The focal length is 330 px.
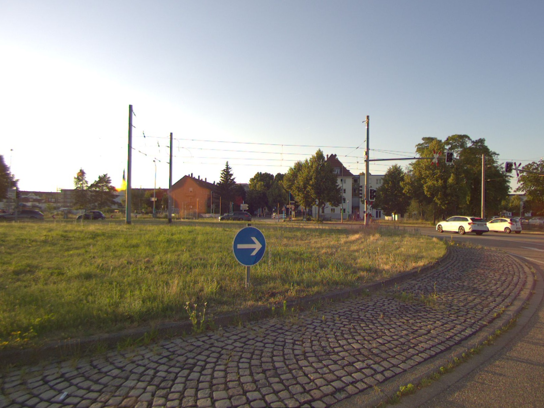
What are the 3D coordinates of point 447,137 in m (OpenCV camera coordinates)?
(26.71, -9.76, 49.76)

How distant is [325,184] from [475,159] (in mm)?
22171

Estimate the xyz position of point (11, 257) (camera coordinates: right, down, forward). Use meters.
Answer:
(-5.40, 1.07, 7.21)

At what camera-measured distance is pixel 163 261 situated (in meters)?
7.04

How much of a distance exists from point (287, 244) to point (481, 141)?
50.4 meters

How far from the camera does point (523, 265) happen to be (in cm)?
872

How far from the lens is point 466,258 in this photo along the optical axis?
9.45m

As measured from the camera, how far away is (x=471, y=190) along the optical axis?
5595 cm

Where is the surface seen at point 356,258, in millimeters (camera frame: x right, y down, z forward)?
(2113, 1306, 8237)

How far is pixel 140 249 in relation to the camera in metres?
8.71

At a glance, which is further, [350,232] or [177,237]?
[350,232]

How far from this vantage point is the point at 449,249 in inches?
461

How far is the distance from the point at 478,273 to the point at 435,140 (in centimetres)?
4322

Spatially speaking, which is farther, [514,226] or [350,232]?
[514,226]

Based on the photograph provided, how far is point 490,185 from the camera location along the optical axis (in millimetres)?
53925

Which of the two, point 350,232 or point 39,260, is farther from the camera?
point 350,232

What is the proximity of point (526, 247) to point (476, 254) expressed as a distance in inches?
236

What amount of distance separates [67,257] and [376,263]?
6.86 metres

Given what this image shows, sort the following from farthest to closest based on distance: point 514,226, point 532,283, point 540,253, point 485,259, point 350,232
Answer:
point 514,226, point 350,232, point 540,253, point 485,259, point 532,283

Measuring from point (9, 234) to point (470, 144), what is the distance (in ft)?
184

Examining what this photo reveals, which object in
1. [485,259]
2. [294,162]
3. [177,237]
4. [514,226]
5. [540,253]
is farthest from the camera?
[294,162]

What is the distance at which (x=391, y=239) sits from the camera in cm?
1402

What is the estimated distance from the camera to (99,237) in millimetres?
11456
